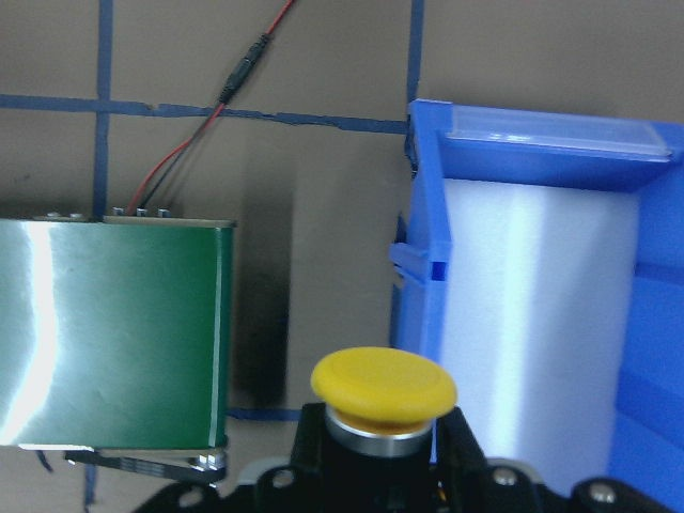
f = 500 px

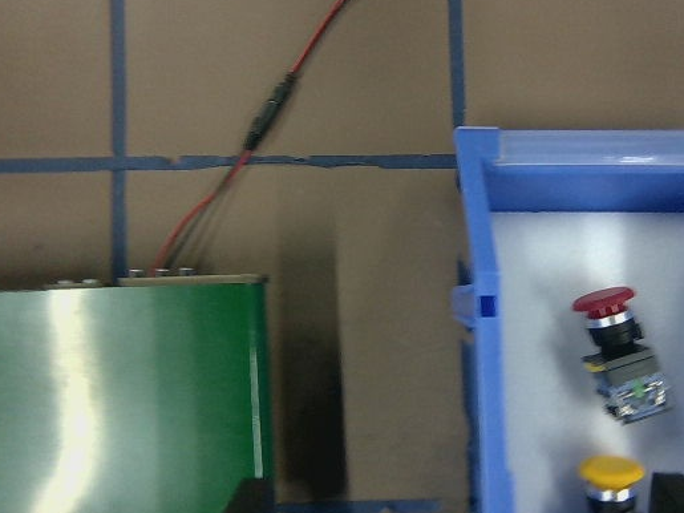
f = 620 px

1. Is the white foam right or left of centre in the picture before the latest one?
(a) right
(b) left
(a) right
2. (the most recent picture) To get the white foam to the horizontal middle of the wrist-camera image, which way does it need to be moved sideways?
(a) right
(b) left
(b) left
